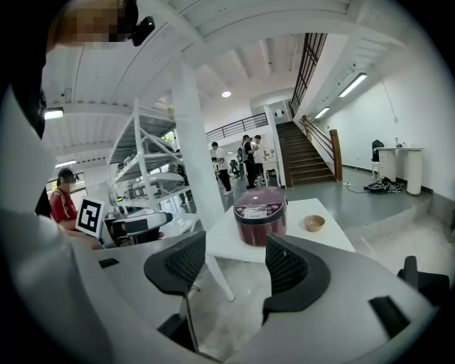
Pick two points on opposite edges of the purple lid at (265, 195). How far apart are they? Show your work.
Real size ≈ 23.1 cm
Edges: (239, 198), (284, 193)
Size in pixels = √((284 − 239)² + (198 − 193)²) = 45 px
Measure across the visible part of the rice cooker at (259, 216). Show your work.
Real size ≈ 20.9 cm
Edges: (234, 216), (285, 216)
Size in pixels = 285 − 234 = 51 px
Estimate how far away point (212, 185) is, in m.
1.24
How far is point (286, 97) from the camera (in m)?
5.46
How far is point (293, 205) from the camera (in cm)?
80.1
